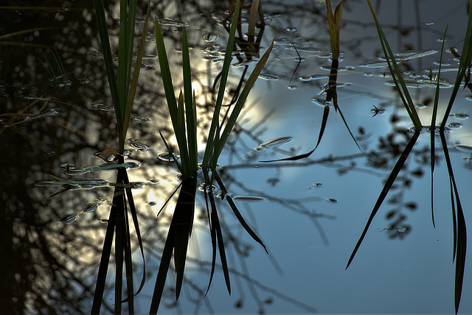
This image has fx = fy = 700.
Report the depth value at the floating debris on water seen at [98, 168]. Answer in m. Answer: 1.345 m.
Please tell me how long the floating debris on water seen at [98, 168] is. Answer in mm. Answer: 150 mm.
